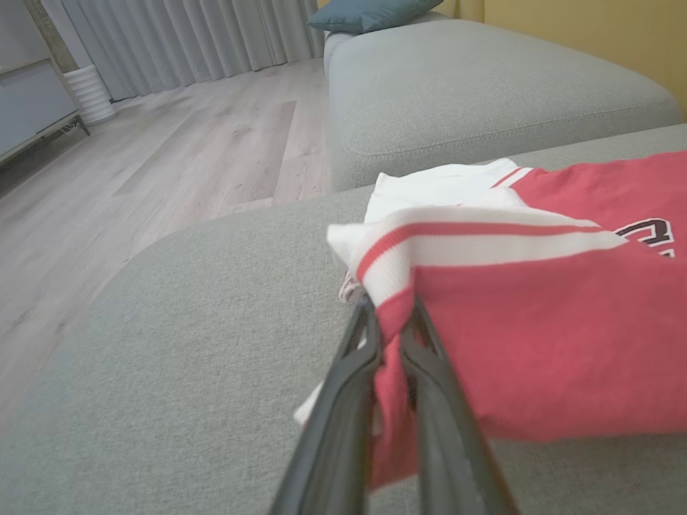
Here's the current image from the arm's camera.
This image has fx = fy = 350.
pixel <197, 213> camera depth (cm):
125.4
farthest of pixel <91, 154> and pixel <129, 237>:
pixel <91, 154>
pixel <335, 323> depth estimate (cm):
21.2
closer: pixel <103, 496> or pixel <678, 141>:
pixel <103, 496>
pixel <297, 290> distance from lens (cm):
24.7
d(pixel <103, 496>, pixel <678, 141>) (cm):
49.9
